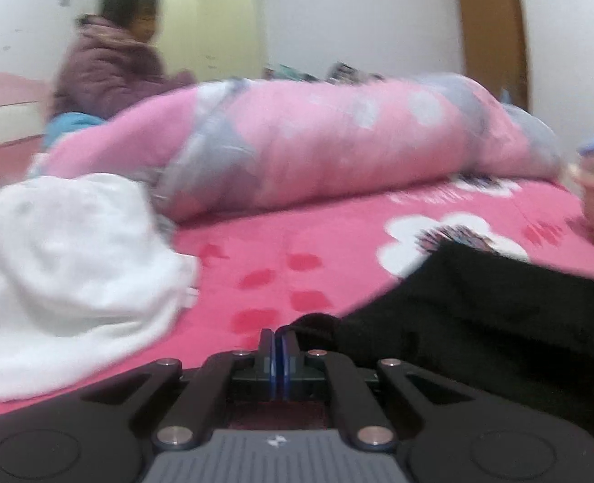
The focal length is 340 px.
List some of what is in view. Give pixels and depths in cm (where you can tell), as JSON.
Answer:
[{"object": "pink bed", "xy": [318, 237], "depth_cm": 50.4}, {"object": "black garment", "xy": [500, 324]}]

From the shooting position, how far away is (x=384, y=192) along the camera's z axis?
681mm

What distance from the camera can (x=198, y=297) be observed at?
0.373 metres

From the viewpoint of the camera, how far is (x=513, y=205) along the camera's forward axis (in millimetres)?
610

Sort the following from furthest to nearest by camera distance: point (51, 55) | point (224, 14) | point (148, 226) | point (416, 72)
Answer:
point (416, 72), point (224, 14), point (51, 55), point (148, 226)

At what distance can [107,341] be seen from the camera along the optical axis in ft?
0.882

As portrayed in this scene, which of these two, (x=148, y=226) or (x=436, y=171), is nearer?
(x=148, y=226)

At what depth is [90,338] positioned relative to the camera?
0.868 feet

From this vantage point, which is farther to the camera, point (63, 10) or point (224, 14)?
point (224, 14)

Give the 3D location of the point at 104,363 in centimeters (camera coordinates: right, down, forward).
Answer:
(-17.1, 10.8, 25.2)

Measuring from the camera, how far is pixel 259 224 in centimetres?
56.7

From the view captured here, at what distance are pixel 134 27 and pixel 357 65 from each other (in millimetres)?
1932

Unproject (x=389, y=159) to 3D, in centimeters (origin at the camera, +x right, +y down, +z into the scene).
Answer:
(18.4, -16.2, 63.9)

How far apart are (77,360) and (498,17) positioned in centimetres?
264.0

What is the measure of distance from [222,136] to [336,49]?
214.8 cm

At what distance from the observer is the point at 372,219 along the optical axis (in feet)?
1.827

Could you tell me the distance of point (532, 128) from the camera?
78.2 centimetres

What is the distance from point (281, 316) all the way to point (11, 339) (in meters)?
0.287
